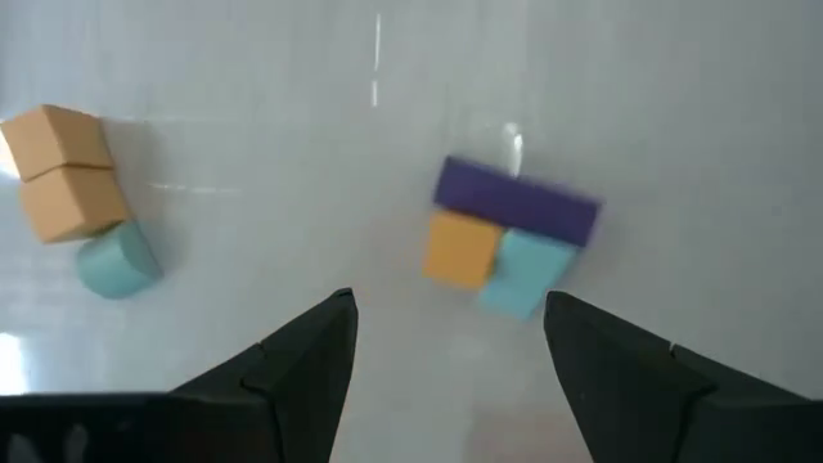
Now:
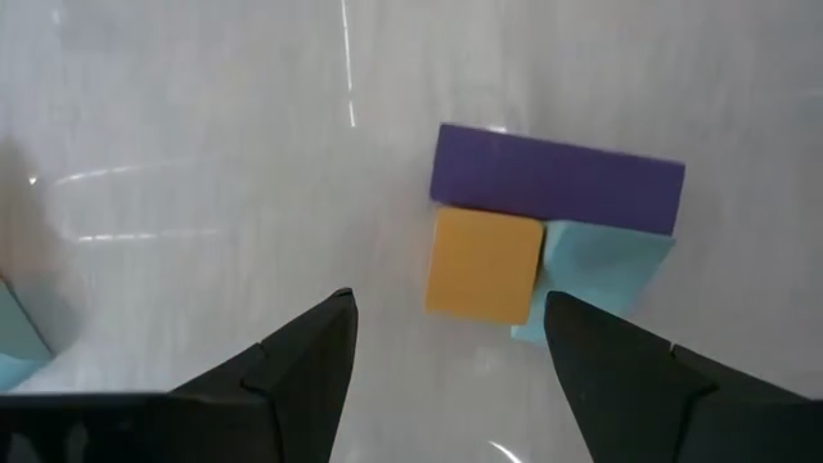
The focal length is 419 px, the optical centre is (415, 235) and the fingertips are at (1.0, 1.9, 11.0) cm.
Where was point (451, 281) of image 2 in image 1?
[439, 259]
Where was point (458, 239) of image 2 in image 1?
[447, 234]
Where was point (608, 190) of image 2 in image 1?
[550, 214]
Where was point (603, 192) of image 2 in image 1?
[547, 214]
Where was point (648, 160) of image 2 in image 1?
[576, 199]
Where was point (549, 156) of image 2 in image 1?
[516, 186]
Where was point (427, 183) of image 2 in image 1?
[433, 192]
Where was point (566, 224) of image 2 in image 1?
[515, 232]
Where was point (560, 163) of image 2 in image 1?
[522, 192]
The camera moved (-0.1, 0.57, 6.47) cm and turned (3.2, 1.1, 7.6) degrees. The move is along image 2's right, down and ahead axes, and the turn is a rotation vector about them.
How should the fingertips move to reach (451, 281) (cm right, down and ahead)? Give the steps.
Same point in image 1: (439, 259)
Lens distortion: small
Corrected for the turn = (439, 259) rotated by (-3.2, -1.1, -7.6) degrees = (436, 280)
Parallax in x = 436 - 451 = -15 px
Pixels from centre = 436 - 415 = 21 px
Depth = (focal length * move right - pixels from centre * move ahead) / parallax = (419 * (-0.1) - 21 * 6.47) / (-15) = (-41.9 - 135.87) / (-15) = -177.77 / (-15) = 11.9 cm
Right of the camera = (x - centre x) * depth / focal length = (451 - 415) * 11.9 / 419 = 1.0 cm
Down from the camera = (y - centre y) * depth / focal length = (281 - 235) * 11.9 / 419 = 1.3 cm
From the fingertips = (right, down, depth) - fingertips = (1.0, 1.3, 11.9) - (1.0, 1.9, 11.0) = (0.0, -0.6, 0.9) cm
Between the fingers? maybe
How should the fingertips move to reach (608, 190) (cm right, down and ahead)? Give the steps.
Same point in image 1: (550, 214)
Lens distortion: small
Corrected for the turn = (550, 214) rotated by (-3.2, -1.1, -7.6) degrees = (539, 220)
Parallax in x = 539 - 608 = -69 px
Pixels from centre = 539 - 415 = 124 px
Depth = (focal length * move right - pixels from centre * move ahead) / parallax = (419 * (-0.1) - 124 * 6.47) / (-69) = (-41.9 - 802.28) / (-69) = -844.18 / (-69) = 12.2 cm
Right of the camera = (x - centre x) * depth / focal length = (608 - 415) * 12.2 / 419 = 5.6 cm
Down from the camera = (y - centre y) * depth / focal length = (190 - 235) * 12.2 / 419 = -1.3 cm
From the fingertips = (right, down, depth) - fingertips = (5.6, -1.3, 12.2) - (1.0, 1.9, 11.0) = (4.6, -3.2, 1.2) cm
Between the fingers? no
